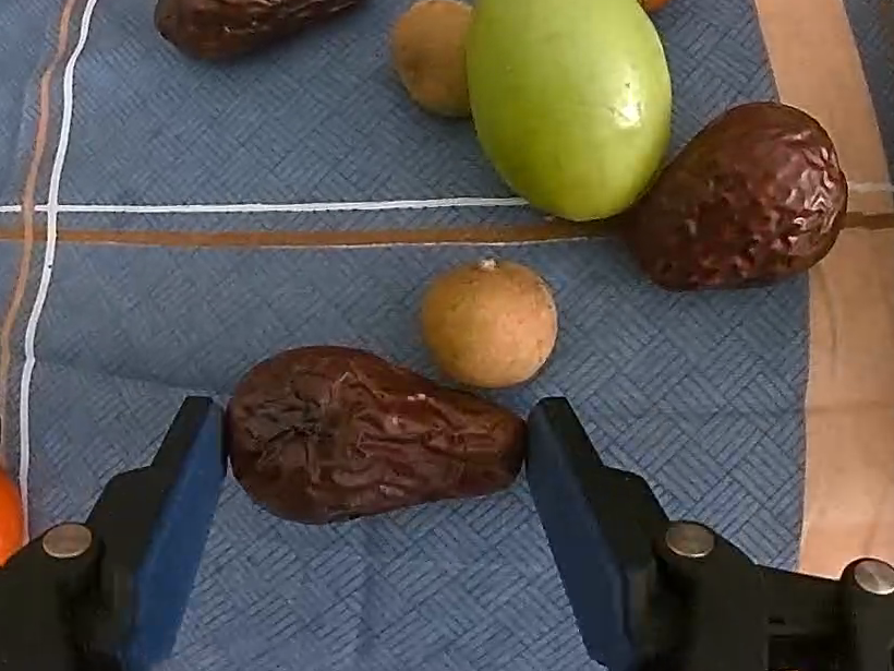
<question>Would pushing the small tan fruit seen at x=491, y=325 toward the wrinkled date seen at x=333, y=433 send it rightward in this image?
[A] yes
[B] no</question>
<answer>[B] no</answer>
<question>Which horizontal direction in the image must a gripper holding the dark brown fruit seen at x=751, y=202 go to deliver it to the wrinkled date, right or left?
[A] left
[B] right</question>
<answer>[A] left</answer>
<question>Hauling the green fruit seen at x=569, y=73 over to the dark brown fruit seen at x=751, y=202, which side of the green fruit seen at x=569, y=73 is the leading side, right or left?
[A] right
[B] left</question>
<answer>[A] right</answer>
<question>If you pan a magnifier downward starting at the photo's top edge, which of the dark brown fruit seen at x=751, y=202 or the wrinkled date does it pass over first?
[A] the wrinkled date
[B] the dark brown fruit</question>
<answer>[B] the dark brown fruit</answer>
